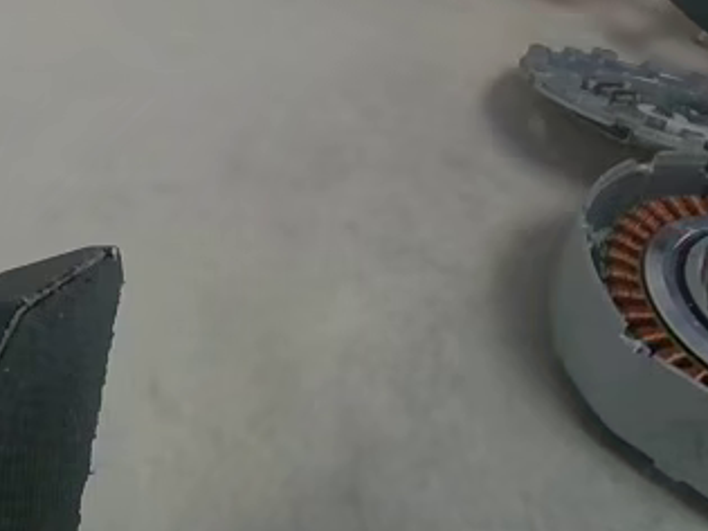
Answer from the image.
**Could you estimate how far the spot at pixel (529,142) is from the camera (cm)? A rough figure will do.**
26

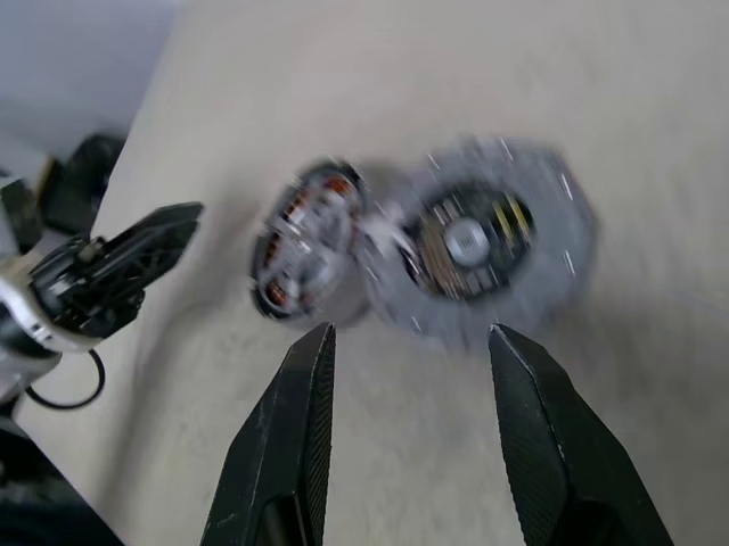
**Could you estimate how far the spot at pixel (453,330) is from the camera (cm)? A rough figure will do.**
15

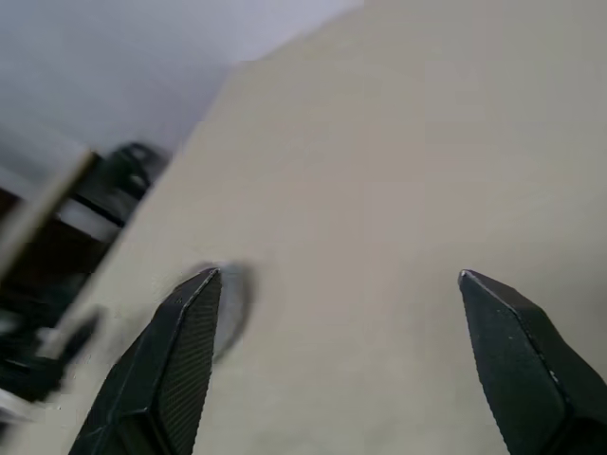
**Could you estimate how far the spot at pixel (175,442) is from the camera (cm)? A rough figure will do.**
7

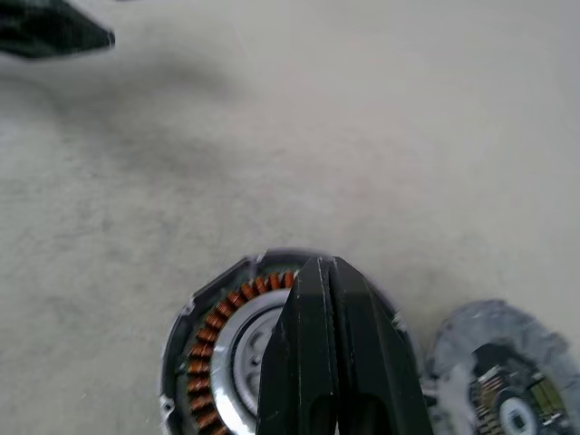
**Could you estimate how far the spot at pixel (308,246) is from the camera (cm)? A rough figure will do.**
17

